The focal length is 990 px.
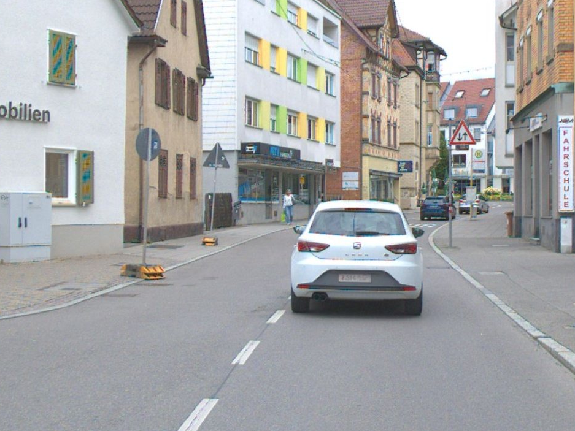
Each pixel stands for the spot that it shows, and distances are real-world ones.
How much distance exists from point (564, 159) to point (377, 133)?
1898 inches

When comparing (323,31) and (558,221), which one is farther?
(323,31)

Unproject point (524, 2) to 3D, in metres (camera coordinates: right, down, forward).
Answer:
(8.26, -7.07, 33.84)

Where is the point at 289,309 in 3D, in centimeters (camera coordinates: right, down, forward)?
(3, 123, 1364)

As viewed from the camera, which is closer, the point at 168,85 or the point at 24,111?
the point at 24,111

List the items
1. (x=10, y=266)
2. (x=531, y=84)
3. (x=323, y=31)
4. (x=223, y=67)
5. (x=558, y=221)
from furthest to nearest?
(x=323, y=31)
(x=223, y=67)
(x=531, y=84)
(x=558, y=221)
(x=10, y=266)

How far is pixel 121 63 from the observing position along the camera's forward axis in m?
24.2

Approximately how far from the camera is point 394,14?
7729cm

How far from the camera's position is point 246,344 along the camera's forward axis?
10.2m

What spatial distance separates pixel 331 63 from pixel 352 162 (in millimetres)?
10821

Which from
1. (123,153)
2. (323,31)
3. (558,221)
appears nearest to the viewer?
(123,153)

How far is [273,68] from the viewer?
53345 millimetres

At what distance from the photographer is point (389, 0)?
75.6m

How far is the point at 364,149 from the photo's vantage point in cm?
7189

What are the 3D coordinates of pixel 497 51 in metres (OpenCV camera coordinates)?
(8.82, -6.59, 41.04)

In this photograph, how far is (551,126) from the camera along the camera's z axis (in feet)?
90.2

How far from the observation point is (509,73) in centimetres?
4105

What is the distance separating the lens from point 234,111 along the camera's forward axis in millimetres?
47646

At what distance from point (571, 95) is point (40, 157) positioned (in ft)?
45.3

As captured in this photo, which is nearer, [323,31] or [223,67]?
[223,67]

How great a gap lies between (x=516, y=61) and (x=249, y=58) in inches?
589

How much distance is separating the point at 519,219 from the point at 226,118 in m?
17.2

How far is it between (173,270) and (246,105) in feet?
95.6
